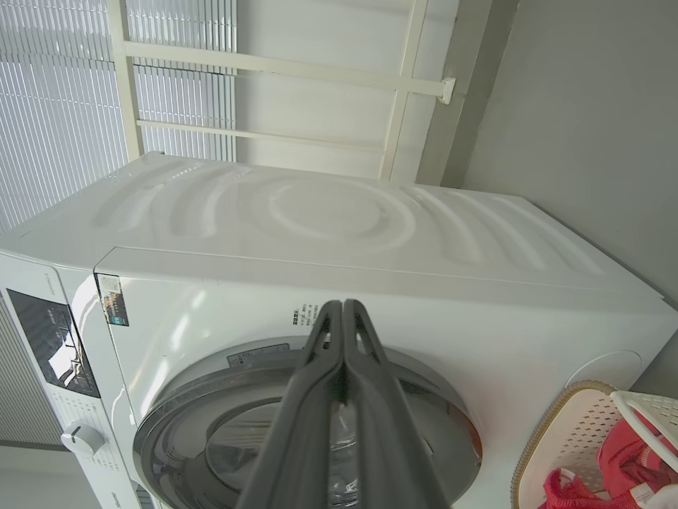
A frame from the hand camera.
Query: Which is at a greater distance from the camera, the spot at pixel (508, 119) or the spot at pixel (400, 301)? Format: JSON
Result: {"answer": "spot at pixel (508, 119)"}
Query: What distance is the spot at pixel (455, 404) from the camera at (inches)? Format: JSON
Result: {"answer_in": 16.1}
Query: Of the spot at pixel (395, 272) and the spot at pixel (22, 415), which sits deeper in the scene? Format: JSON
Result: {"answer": "spot at pixel (22, 415)"}
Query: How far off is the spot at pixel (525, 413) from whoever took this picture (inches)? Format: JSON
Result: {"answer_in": 18.7}
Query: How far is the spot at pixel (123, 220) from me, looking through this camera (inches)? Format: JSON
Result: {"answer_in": 17.5}
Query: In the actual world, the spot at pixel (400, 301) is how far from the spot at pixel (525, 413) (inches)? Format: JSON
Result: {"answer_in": 10.7}
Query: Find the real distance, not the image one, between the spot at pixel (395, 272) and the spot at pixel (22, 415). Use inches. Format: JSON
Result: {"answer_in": 95.3}
